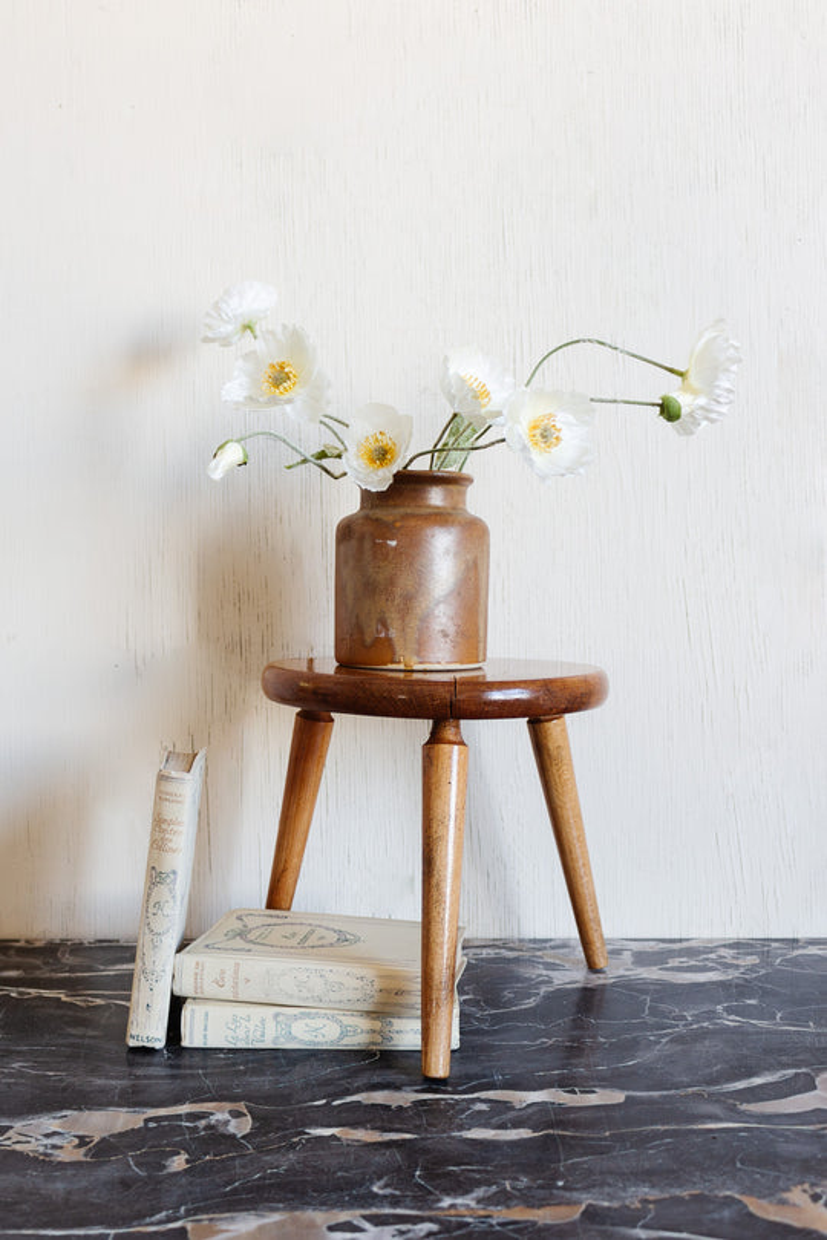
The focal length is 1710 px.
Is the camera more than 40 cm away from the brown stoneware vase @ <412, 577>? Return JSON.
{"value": true}
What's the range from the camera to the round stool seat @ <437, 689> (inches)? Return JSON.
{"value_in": 36.7}
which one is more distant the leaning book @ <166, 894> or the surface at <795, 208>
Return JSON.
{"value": "surface at <795, 208>"}
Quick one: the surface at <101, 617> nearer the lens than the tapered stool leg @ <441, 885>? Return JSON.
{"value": false}
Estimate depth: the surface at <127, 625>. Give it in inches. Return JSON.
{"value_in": 46.1}
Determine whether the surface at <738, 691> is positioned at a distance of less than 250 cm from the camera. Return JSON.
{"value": true}
